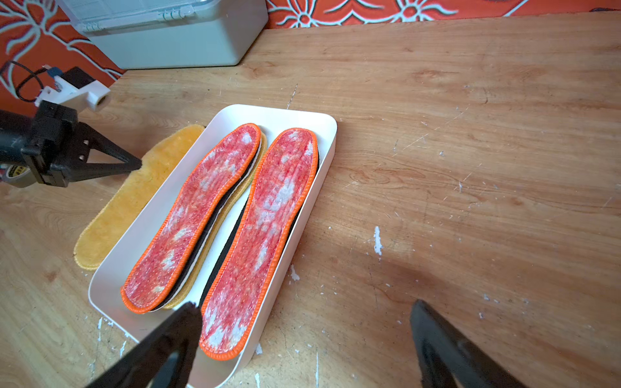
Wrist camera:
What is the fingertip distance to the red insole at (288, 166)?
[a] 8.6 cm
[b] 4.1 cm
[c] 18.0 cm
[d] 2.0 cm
[c] 18.0 cm
